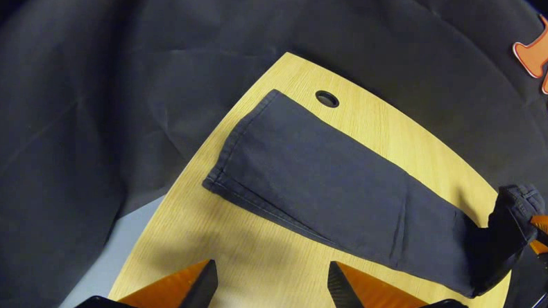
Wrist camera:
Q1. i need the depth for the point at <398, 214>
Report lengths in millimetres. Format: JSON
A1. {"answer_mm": 334}

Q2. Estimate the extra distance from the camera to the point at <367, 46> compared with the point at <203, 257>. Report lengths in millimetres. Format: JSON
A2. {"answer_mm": 227}

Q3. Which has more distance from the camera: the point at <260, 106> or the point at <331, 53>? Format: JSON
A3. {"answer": "point at <331, 53>"}

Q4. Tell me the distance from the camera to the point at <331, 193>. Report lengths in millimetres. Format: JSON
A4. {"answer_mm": 322}

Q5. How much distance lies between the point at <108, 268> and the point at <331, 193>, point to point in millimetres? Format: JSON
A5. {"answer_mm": 931}

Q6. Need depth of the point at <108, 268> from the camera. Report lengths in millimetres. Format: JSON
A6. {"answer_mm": 599}

